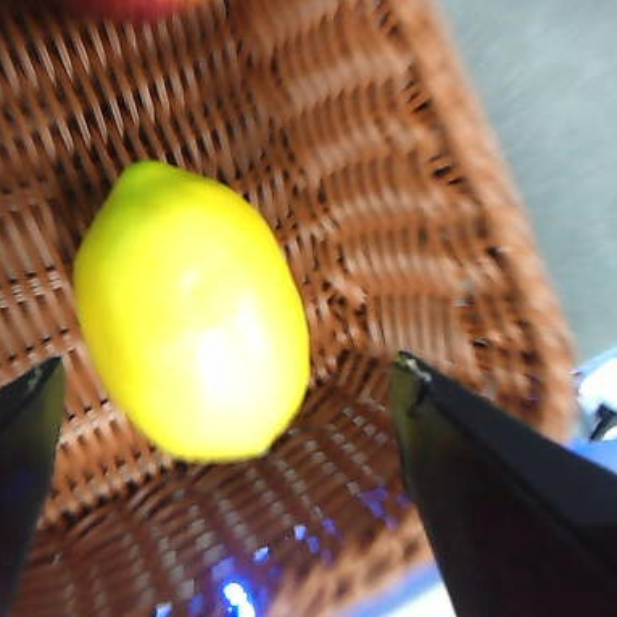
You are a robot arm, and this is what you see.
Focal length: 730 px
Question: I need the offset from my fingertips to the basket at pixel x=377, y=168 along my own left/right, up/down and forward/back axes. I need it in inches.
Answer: Approximately 1.7 inches right, 0.6 inches up and 3.6 inches forward.

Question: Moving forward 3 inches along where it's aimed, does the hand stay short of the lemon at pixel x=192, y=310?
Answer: No.

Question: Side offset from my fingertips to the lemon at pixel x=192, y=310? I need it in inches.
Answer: Should be 0.3 inches left.

